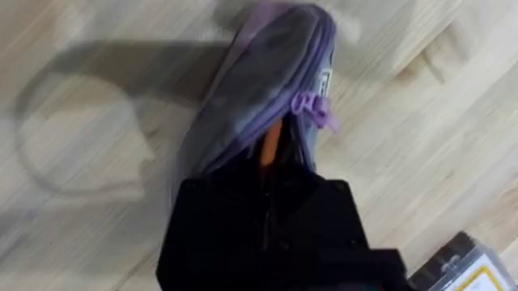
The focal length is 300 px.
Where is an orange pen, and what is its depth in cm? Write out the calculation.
Position in the image: (269, 149)
Endpoints: (264, 169), (276, 120)
Apparent span = √((276 - 264)² + (169 - 120)²) = 50 px
Physical span ≈ 3.0 cm
Depth = focal length · physical span / apparent span = 300 · 3.0 / 50 = 18.0 cm
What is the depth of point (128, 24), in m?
0.222
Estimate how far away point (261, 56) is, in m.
0.195
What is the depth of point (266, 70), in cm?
18.5
